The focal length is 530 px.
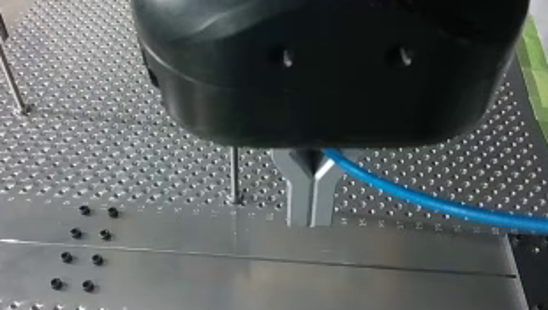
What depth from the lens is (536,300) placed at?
1.682 feet

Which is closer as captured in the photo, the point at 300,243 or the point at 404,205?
the point at 300,243

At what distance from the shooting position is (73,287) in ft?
1.662

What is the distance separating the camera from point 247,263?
535 mm

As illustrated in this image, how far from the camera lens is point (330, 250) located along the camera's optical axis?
1.803ft

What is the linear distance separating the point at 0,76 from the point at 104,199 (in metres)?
0.277

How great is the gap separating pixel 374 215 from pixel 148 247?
9.57 inches

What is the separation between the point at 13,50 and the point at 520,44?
0.746 m

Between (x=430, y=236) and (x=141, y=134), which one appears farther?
(x=141, y=134)

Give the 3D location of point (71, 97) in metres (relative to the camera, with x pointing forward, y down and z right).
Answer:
(0.701, -0.074, -0.264)

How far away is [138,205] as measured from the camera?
58.0 cm

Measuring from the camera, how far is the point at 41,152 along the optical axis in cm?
62.9

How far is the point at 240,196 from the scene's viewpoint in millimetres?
596

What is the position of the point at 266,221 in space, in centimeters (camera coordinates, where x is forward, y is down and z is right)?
(57.3, 7.1, -0.8)

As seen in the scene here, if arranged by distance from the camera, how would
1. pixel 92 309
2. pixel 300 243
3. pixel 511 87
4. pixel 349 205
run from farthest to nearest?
pixel 511 87
pixel 349 205
pixel 300 243
pixel 92 309

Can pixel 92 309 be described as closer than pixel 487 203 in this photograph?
Yes

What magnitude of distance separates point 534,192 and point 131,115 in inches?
19.38

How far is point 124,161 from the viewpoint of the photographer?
62.6 centimetres

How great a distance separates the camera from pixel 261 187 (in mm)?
606

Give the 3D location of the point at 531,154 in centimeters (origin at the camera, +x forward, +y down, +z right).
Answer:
(66.1, -0.1, 31.4)

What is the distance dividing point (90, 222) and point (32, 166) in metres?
0.115

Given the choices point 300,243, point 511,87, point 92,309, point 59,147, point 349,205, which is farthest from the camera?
point 511,87

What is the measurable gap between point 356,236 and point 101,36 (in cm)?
49.4
